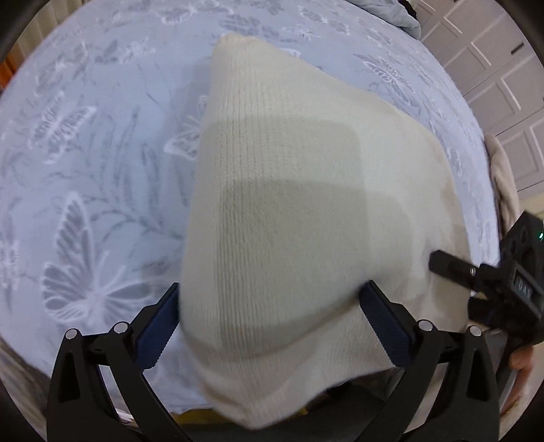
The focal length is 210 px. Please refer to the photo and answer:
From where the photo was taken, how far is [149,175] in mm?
143

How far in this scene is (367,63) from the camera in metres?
0.27

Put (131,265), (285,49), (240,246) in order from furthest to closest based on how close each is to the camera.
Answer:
(285,49) > (131,265) > (240,246)

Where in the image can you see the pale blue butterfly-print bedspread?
(102, 163)

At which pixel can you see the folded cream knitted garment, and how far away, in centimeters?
(299,218), 8.3 centimeters

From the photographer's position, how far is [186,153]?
15.4cm

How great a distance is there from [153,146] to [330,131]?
140 millimetres

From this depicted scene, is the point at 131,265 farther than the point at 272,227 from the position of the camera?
Yes

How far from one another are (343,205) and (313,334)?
64 mm

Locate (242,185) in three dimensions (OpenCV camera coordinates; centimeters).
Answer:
(-1.1, -1.4, 7.8)

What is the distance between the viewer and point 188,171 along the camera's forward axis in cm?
15.2

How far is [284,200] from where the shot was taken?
0.08 m

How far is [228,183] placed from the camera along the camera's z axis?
0.254 ft

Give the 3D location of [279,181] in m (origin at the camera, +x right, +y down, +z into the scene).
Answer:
(0.003, -0.016, 0.081)

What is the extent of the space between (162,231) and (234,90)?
107 mm

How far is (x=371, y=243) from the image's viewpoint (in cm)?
9.7

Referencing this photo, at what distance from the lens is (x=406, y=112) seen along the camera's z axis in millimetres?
260

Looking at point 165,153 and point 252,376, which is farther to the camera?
point 165,153
